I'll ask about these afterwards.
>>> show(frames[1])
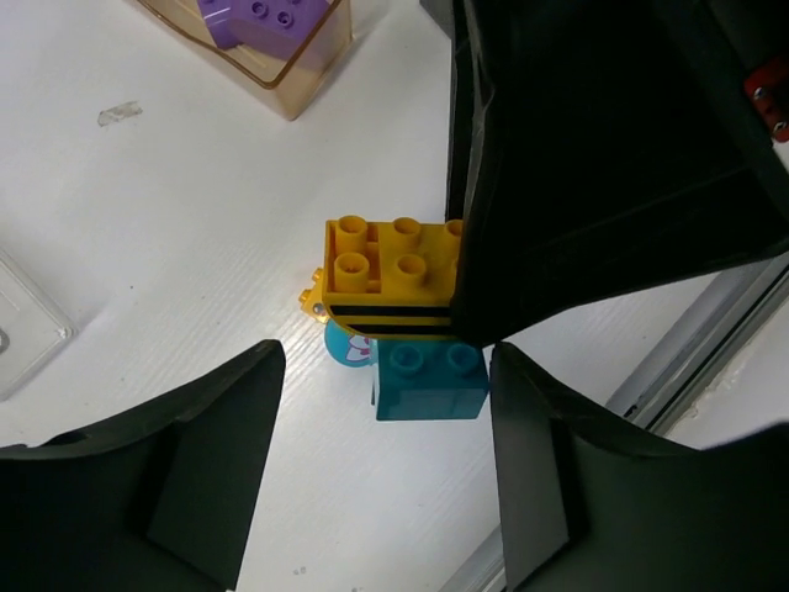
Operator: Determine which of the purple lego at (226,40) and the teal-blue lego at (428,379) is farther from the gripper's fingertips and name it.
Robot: The purple lego.
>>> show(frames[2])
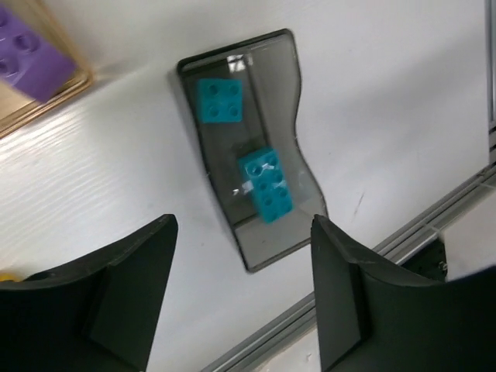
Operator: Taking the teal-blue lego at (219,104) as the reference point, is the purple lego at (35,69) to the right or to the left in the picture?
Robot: Left.
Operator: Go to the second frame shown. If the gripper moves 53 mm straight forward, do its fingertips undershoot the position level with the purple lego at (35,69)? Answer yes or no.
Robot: Yes.
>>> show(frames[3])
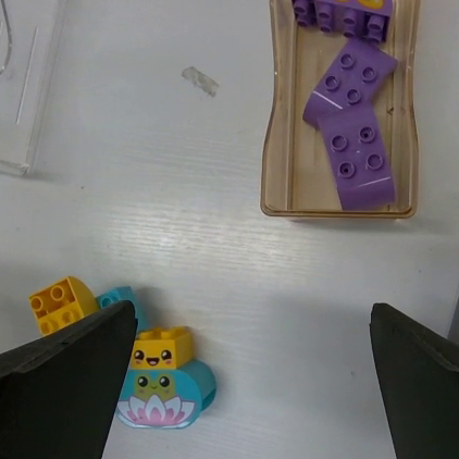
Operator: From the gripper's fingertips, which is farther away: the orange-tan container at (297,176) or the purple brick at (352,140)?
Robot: The orange-tan container.
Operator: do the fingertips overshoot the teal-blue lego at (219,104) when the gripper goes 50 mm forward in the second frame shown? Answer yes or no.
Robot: No.
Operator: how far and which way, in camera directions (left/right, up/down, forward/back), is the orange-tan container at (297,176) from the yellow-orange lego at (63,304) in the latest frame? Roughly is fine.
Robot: Right by 145 mm / up by 83 mm / forward by 30 mm.
